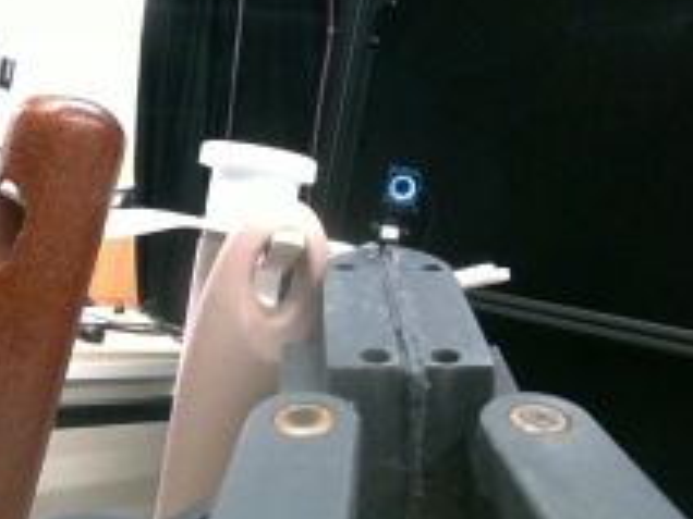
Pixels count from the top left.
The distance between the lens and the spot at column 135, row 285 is 2.16 meters.
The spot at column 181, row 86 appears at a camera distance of 1.95 meters.
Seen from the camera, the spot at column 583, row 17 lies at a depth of 1.25 meters.
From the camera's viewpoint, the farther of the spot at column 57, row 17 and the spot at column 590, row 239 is the spot at column 57, row 17.
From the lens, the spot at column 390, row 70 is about 1.49 meters away.
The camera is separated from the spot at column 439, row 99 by 1.42 meters.
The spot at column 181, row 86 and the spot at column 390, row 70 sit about 0.72 meters from each other.
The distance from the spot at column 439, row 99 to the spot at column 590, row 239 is 0.41 meters.
